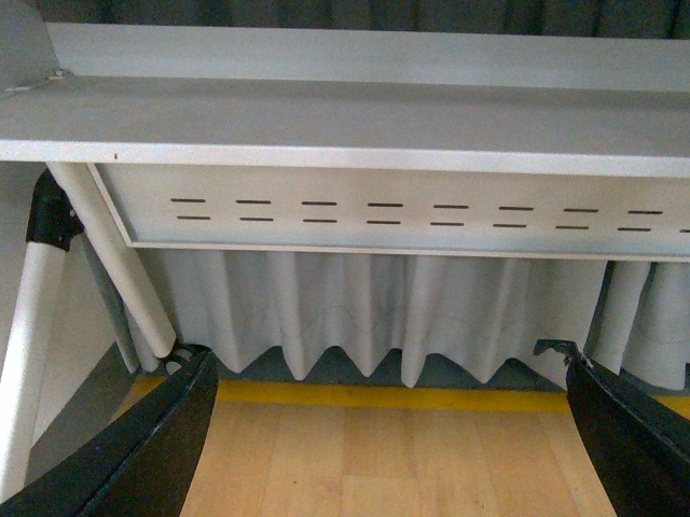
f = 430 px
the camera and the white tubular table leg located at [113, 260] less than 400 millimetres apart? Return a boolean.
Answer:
False
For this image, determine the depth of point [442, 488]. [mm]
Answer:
Looks like 670 millimetres.
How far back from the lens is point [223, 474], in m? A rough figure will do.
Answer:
Close to 0.68 metres.
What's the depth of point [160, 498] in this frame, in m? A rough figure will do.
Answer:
Looks like 0.08 metres.
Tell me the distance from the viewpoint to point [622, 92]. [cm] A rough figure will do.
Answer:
Somewhere near 57 centimetres.
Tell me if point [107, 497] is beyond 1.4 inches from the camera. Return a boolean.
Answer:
True
